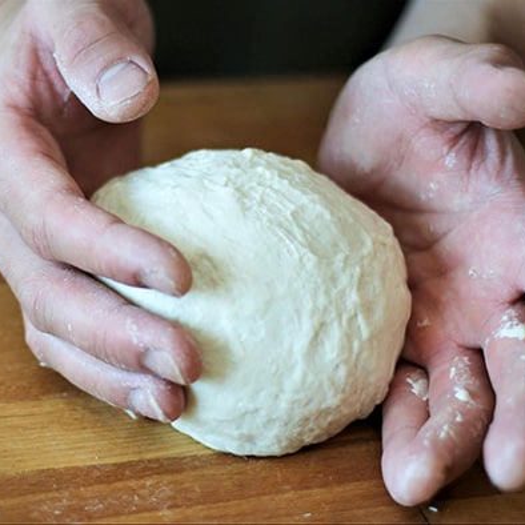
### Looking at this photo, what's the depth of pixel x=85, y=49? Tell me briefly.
Seen from the camera, pixel x=85, y=49 lies at a depth of 0.673 metres.

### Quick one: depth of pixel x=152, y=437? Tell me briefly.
From the lens, pixel x=152, y=437 is about 0.683 metres away.

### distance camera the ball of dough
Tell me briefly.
Looking through the camera, the ball of dough is about 0.650 metres away.

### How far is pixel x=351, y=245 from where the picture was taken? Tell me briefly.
Pixel x=351, y=245 is at a depth of 0.672 metres.

